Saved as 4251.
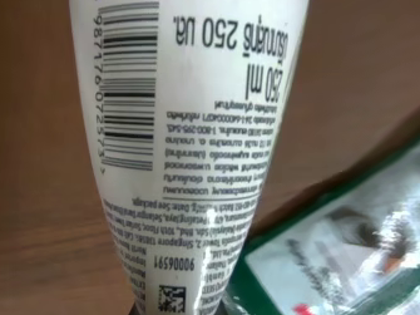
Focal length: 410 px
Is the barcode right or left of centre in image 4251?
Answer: Left.
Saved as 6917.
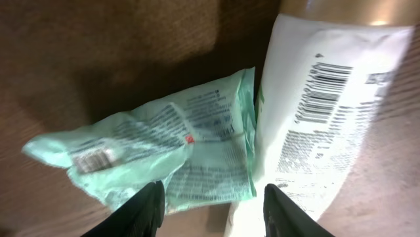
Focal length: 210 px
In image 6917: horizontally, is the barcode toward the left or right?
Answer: Right.
